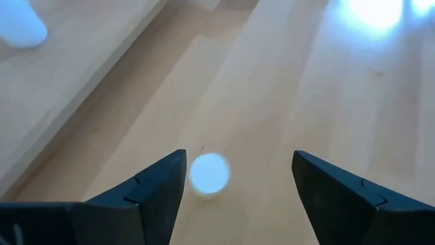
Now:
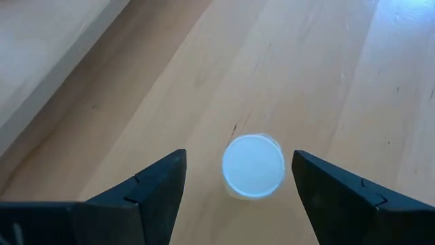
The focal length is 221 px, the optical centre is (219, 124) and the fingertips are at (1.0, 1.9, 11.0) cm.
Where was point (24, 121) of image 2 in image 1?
[44, 144]
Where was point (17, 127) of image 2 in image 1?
[38, 149]
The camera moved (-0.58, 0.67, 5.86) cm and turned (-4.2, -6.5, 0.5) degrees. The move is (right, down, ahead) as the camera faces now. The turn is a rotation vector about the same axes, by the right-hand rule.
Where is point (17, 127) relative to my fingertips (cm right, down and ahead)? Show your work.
Same point in image 1: (38, 149)
Lens distortion: small
Without the rotation = (38, 149) rotated by (4.2, 6.5, -0.5) degrees = (77, 133)
Disparity in x = 77 - 17 = 60 px
Pixels from centre = 77 - 219 = -142 px
Depth = (focal length × move right - pixels from centre × move ahead) / disparity = (221 × (-0.58) - (-142) × 5.86) / 60 = (-128.18 - (-832.12)) / 60 = 703.94 / 60 = 11.7 cm
Right of the camera ≈ -10.9 cm
Down from the camera ≈ 0.2 cm
From the fingertips = (right, down, depth) - fingertips = (-10.9, 0.2, 11.7) - (1.0, 1.9, 11.0) = (-11.9, -1.7, 0.7) cm
Would the fingertips close on that exact spot? no
